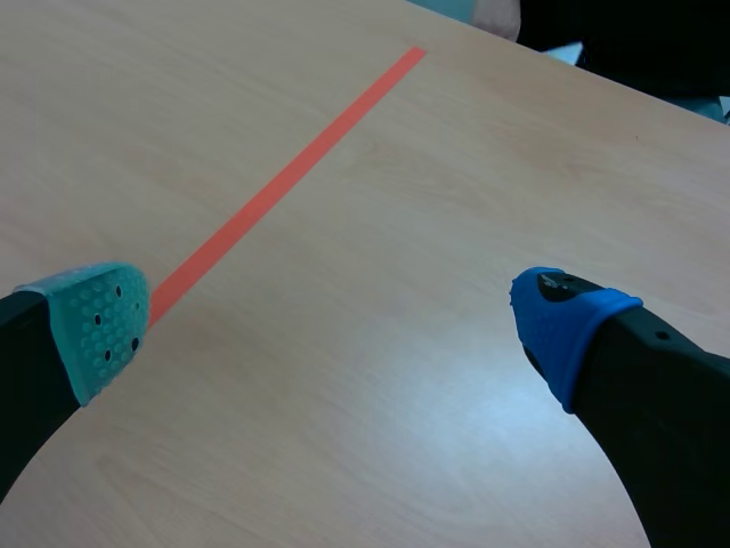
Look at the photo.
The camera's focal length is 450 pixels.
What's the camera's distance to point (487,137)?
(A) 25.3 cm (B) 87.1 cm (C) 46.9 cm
C
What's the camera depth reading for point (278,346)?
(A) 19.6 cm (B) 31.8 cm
B
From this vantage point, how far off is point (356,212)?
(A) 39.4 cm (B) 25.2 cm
A
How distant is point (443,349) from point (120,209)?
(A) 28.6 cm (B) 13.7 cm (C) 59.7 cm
A
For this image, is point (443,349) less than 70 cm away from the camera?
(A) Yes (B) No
A
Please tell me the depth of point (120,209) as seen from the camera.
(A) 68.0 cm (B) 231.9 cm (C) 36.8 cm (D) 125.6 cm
C
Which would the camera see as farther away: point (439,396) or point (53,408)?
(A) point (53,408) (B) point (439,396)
B
